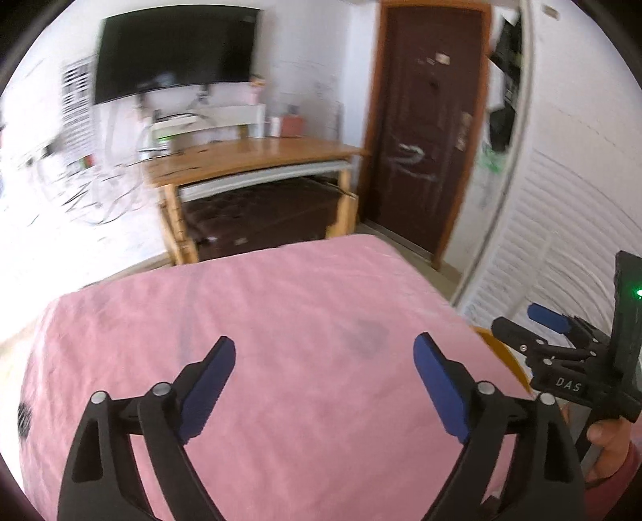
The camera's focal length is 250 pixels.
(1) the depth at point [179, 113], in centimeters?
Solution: 100.4
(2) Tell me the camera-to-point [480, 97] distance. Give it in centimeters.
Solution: 96.0
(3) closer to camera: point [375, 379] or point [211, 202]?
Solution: point [375, 379]
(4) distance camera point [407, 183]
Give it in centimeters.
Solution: 168.3
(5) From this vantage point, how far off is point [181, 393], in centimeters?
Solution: 6.6
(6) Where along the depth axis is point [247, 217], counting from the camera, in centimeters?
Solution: 101.4
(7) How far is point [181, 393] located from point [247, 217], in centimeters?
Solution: 102.6
